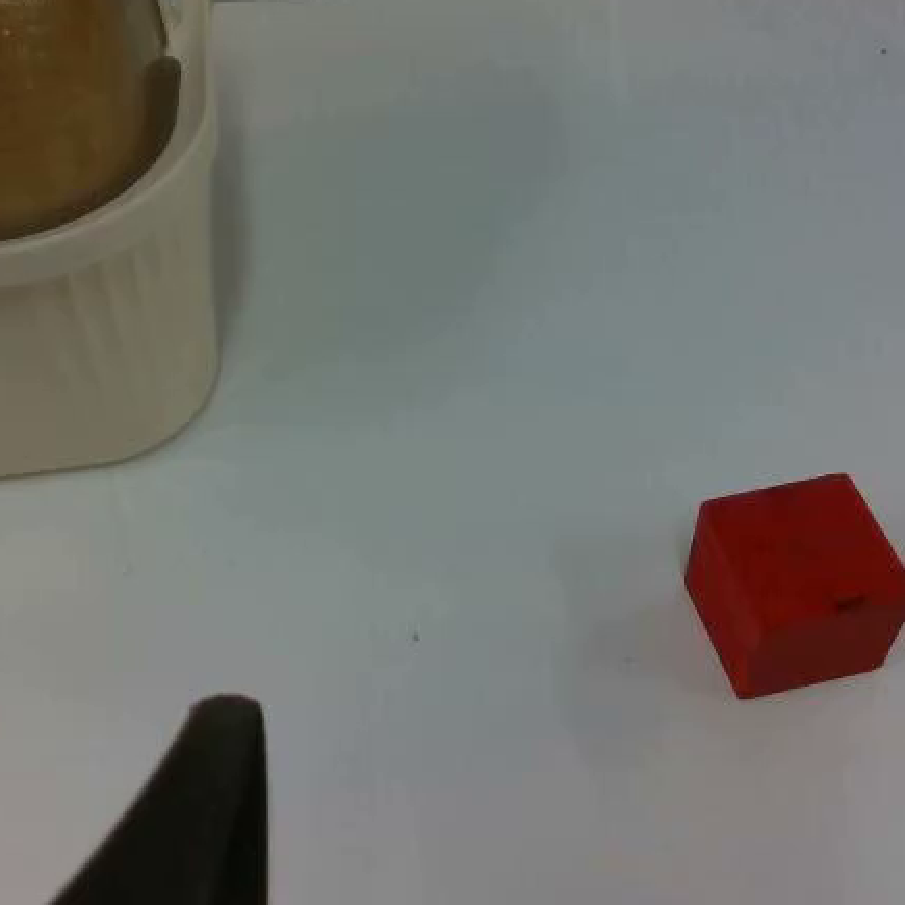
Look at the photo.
- depth to the red block: 0.392 metres.
- width of the red block in scene: 0.066 metres.
